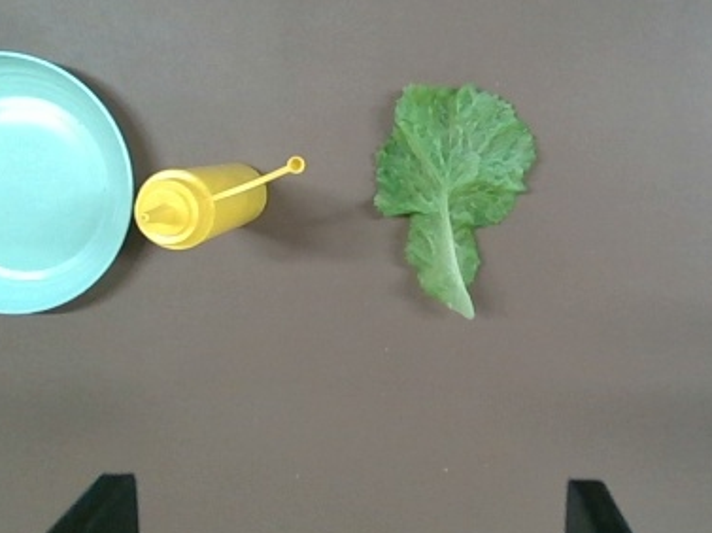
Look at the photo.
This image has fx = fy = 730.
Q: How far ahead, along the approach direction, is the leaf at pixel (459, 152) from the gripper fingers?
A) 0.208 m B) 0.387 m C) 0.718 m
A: B) 0.387 m
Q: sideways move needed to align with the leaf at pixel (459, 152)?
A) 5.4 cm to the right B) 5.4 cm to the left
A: A) 5.4 cm to the right
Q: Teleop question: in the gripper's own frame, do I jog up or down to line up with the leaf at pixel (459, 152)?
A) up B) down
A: A) up
